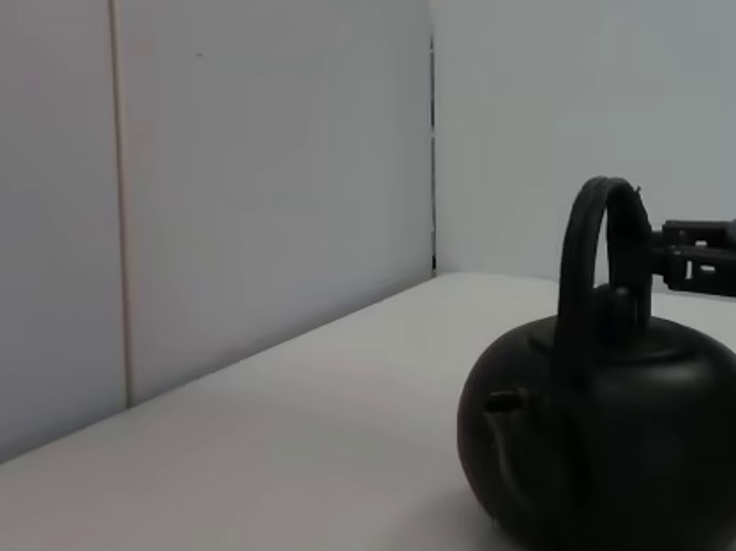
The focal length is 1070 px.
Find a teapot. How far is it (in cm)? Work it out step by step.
Pixel: (620, 445)
Edge pixels: (468, 483), (704, 334)
Span in pixels = sqrt((704 - 468)^2 + (483 - 334)^2) = 279 px
True span ≈ 11.7 cm
Depth = focal length * true span / span in pixels = 1070 * 11.7 / 279 = 44.9 cm
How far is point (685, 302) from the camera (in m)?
0.856
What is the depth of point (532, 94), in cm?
91.4
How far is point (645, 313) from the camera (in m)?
0.472
